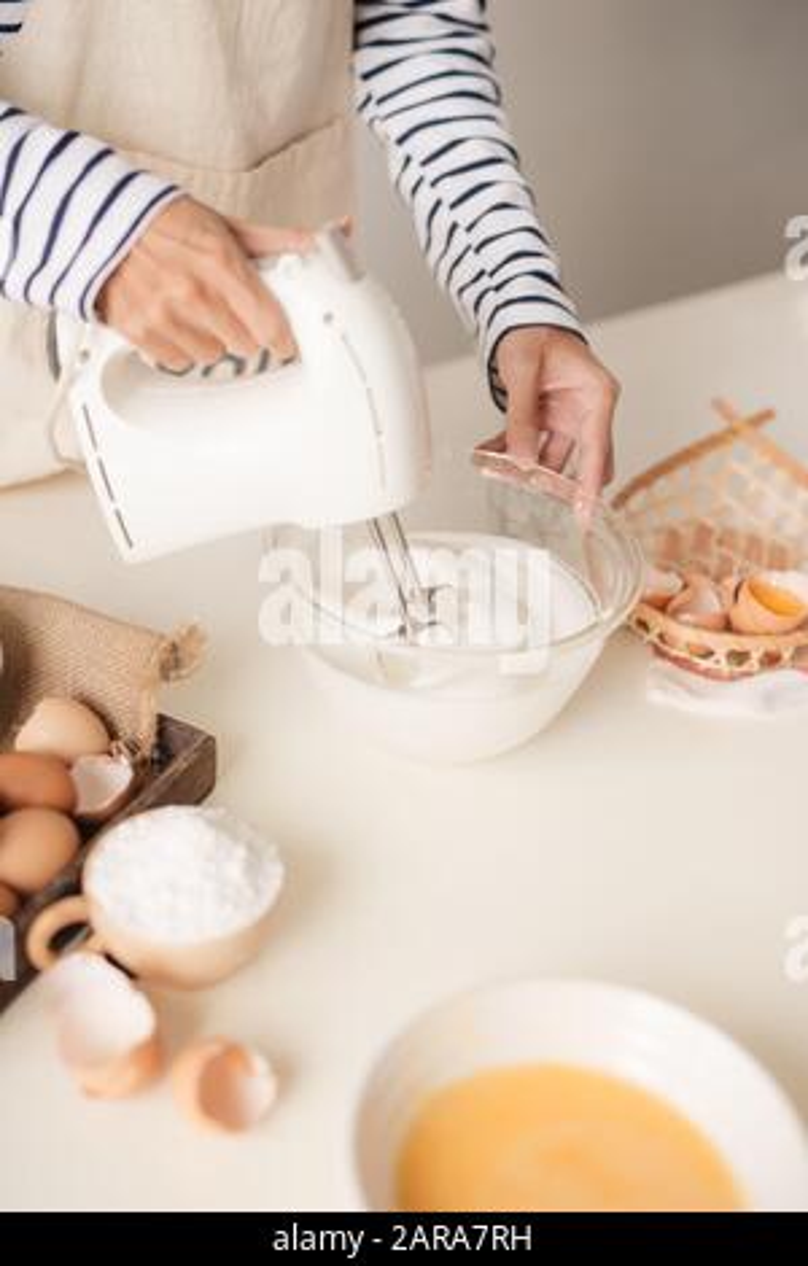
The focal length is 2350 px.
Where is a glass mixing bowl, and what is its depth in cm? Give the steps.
Pixel: (472, 674)
Endpoints: (329, 701), (626, 531)
Size in the image = sqrt((626 - 329)^2 + (701 - 531)^2) = 342 px
True size ≈ 18.5 cm
Distance = focal length * true size / size in the image = 2350 * 18.5 / 342 = 127.1 cm
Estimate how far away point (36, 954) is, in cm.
112.7
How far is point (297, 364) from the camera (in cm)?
117.2
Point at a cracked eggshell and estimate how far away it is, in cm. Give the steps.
Pixel: (103, 1027)
Endpoints: (68, 954), (133, 1092)
Size in the image = sqrt((133 - 68)^2 + (1092 - 954)^2) = 153 px
True size ≈ 7.2 cm
Distance = focal length * true size / size in the image = 2350 * 7.2 / 153 = 110.6 cm
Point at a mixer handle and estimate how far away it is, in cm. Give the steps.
Pixel: (273, 278)
Endpoints: (76, 359), (351, 251)
Size in the image = sqrt((351 - 76)^2 + (359 - 251)^2) = 295 px
True size ≈ 14.2 cm
Distance = focal length * true size / size in the image = 2350 * 14.2 / 295 = 113.1 cm
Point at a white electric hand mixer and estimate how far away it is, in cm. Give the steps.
Pixel: (267, 426)
Endpoints: (87, 467), (424, 394)
Size in the image = sqrt((424 - 87)^2 + (467 - 394)^2) = 345 px
True size ≈ 17.3 cm
Distance = focal length * true size / size in the image = 2350 * 17.3 / 345 = 117.8 cm
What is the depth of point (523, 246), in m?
1.499
